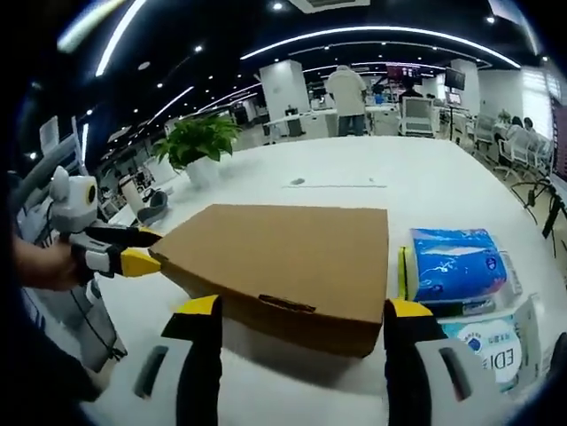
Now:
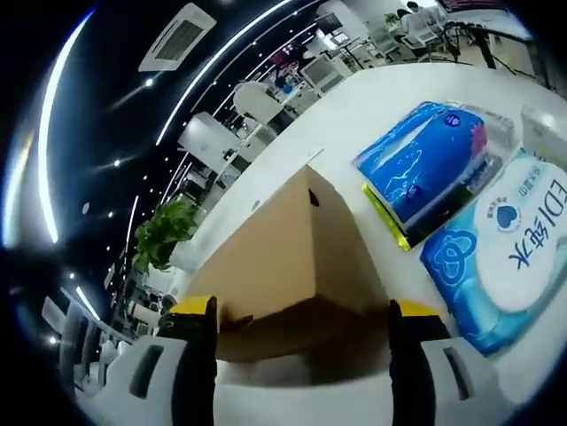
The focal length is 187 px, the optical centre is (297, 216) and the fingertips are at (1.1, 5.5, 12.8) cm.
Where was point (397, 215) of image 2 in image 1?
[417, 293]
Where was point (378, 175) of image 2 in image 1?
[424, 258]
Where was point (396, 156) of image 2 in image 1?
[443, 256]
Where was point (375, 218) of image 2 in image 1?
[395, 276]
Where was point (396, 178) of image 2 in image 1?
[432, 270]
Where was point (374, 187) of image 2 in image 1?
[415, 263]
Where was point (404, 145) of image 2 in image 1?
[452, 254]
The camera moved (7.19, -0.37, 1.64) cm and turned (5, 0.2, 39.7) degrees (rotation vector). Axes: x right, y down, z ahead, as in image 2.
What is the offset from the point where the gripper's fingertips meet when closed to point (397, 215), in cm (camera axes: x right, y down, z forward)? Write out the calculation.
In image 1: (417, 293)
Lens distortion: too large to triangulate
Depth by eye ≈ 13.8 cm
Right of the camera ≈ 8.1 cm
Down from the camera ≈ -0.1 cm
Offset = (right, down, depth) - fingertips = (8.1, -0.1, 13.8) - (1.1, 5.5, 12.8) = (7.0, -5.6, 1.0) cm
Between the fingers? no
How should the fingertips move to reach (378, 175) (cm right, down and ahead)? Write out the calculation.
In image 1: (424, 258)
Lens distortion: too large to triangulate
Depth by eye ≈ 15.4 cm
Right of the camera ≈ 7.2 cm
Down from the camera ≈ -3.7 cm
Offset = (right, down, depth) - fingertips = (7.2, -3.7, 15.4) - (1.1, 5.5, 12.8) = (6.1, -9.2, 2.6) cm
Between the fingers? no
